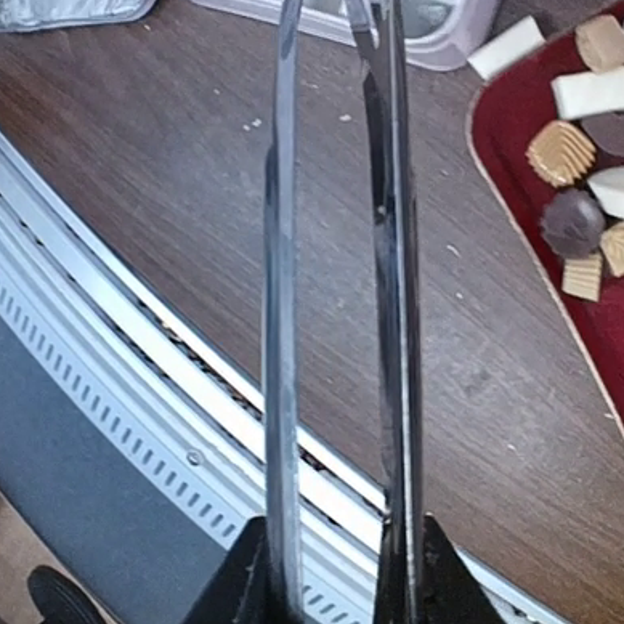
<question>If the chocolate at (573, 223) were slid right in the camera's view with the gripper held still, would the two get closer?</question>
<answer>no</answer>
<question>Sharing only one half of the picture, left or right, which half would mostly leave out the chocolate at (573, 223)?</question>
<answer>left</answer>
